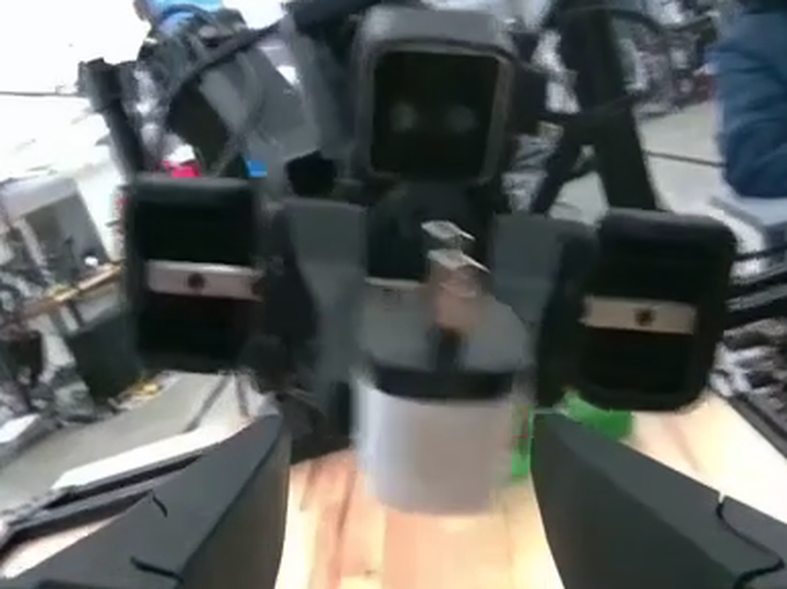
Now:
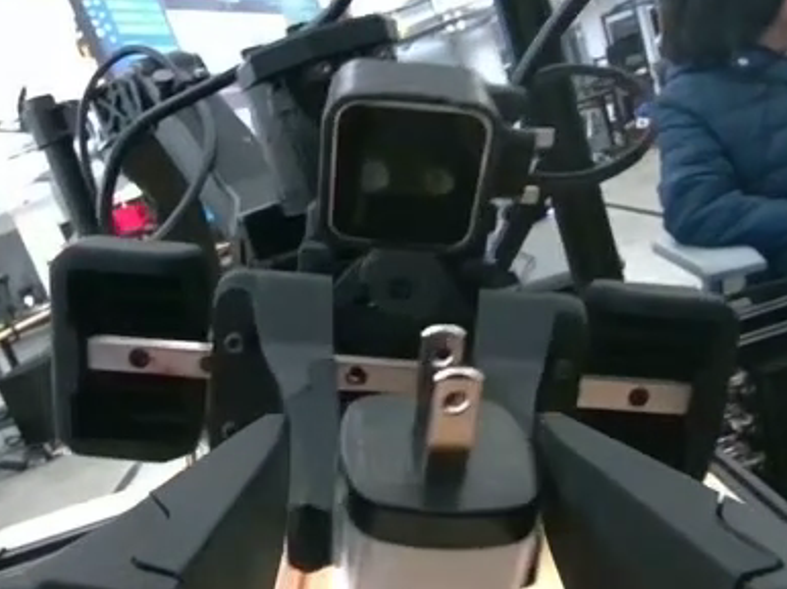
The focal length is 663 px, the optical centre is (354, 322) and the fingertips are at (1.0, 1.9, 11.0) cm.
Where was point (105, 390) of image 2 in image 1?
[165, 310]
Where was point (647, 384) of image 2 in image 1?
[653, 304]
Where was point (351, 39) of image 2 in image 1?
out of view
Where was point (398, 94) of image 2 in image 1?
[421, 38]
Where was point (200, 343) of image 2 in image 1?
[248, 268]
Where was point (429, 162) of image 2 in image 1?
[452, 101]
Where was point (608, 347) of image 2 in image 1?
[618, 270]
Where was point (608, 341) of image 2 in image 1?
[618, 264]
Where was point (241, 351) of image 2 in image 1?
[283, 273]
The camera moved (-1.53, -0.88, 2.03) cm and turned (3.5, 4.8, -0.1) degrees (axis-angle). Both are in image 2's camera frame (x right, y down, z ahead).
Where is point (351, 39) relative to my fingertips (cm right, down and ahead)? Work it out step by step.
Same point in image 1: out of view, so can't triangulate
Estimated depth ~ 24.2 cm
Right of the camera = (x - centre x) * depth / focal length = (351 - 354) * 24.2 / 663 = -0.1 cm
Down from the camera = (y - centre y) * depth / focal length = (39 - 322) * 24.2 / 663 = -10.3 cm
From the fingertips = (right, down, depth) - fingertips = (-0.1, -10.3, 24.2) - (1.0, 1.9, 11.0) = (-1.1, -12.2, 13.2) cm
If I closed now, would that point be between the fingertips? no
